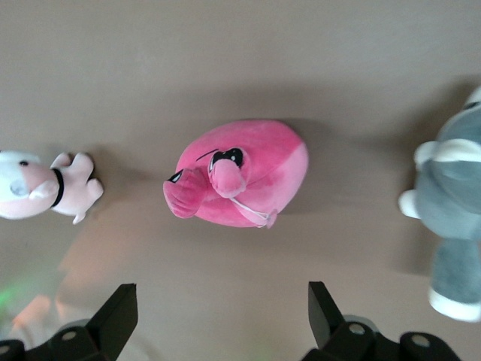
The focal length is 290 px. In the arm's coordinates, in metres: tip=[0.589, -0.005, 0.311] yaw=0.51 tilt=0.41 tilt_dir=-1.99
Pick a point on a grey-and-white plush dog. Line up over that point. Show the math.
Grey-and-white plush dog: at (452, 214)
Going straight down, the gripper lands at: (288, 174)
Gap right in the image: about 0.183 m
Gap up in the image: about -0.035 m
Image right, in the arm's axes = (cos(yaw), sin(yaw)) = (cos(0.51), sin(0.51)) = (0.873, 0.488)
Image up, in the arm's axes = (-sin(yaw), cos(yaw)) = (-0.488, 0.873)
Move = gap right * image right + gap up * image up = 0.183 * (0.873, 0.488) + (-0.035) * (-0.488, 0.873) = (0.177, 0.059) m
Goal = tip + move = (0.589, -0.005) + (0.177, 0.059) = (0.766, 0.054) m
Length of the move = sqrt(0.177^2 + 0.059^2) = 0.187 m
Already lined up (within 0.02 m)? 0.187 >= 0.02, so no
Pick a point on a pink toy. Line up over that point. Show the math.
Pink toy: at (244, 174)
Going straight down, the gripper lands at: (288, 174)
Gap right in the image: about -0.035 m
Gap up in the image: about 0.015 m
Image right, in the arm's axes = (cos(yaw), sin(yaw)) = (cos(0.51), sin(0.51)) = (0.873, 0.488)
Image up, in the arm's axes = (-sin(yaw), cos(yaw)) = (-0.488, 0.873)
Move = gap right * image right + gap up * image up = -0.035 * (0.873, 0.488) + 0.015 * (-0.488, 0.873) = (-0.038, -0.004) m
Goal = tip + move = (0.589, -0.005) + (-0.038, -0.004) = (0.551, -0.009) m
Length of the move = sqrt((-0.038)^2 + (-0.004)^2) = 0.038 m
Already lined up (within 0.02 m)? 0.038 >= 0.02, so no
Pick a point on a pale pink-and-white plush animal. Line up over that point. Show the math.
Pale pink-and-white plush animal: at (43, 187)
Going straight down, the gripper lands at: (288, 174)
Gap right in the image: about -0.369 m
Gap up in the image: about -0.047 m
Image right, in the arm's axes = (cos(yaw), sin(yaw)) = (cos(0.51), sin(0.51)) = (0.873, 0.488)
Image up, in the arm's axes = (-sin(yaw), cos(yaw)) = (-0.488, 0.873)
Move = gap right * image right + gap up * image up = -0.369 * (0.873, 0.488) + (-0.047) * (-0.488, 0.873) = (-0.299, -0.221) m
Goal = tip + move = (0.589, -0.005) + (-0.299, -0.221) = (0.290, -0.226) m
Length of the move = sqrt((-0.299)^2 + (-0.221)^2) = 0.372 m
Already lined up (within 0.02 m)? 0.372 >= 0.02, so no
